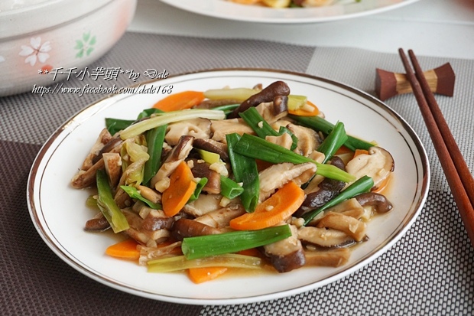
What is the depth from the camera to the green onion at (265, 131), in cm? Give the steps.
Opposite edges: (241, 112), (295, 148)
Actual size across the view ≈ 4.2 cm
Size in pixels = sqrt((295 - 241)^2 + (148 - 112)^2) = 65 px
Focal length ≈ 840 px
Distance from the camera = focal length * actual size / size in pixels = 840 * 4.2 / 65 = 54.3 cm
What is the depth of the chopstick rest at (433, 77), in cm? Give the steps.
Opposite edges: (374, 83), (455, 79)
Actual size across the view ≈ 5.9 cm
Size in pixels = sqrt((455 - 374)^2 + (83 - 79)^2) = 81 px
Distance from the camera = focal length * actual size / size in pixels = 840 * 5.9 / 81 = 61.2 cm
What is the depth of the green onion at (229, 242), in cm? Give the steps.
Opposite edges: (181, 249), (291, 234)
Actual size across the view ≈ 6.0 cm
Size in pixels = sqrt((291 - 181)^2 + (249 - 234)^2) = 111 px
Distance from the camera = focal length * actual size / size in pixels = 840 * 6.0 / 111 = 45.4 cm
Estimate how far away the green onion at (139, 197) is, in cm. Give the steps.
Opposite edges: (122, 185), (158, 209)
Actual size across the view ≈ 2.5 cm
Size in pixels = sqrt((158 - 122)^2 + (209 - 185)^2) = 43 px
Distance from the camera = focal length * actual size / size in pixels = 840 * 2.5 / 43 = 48.8 cm
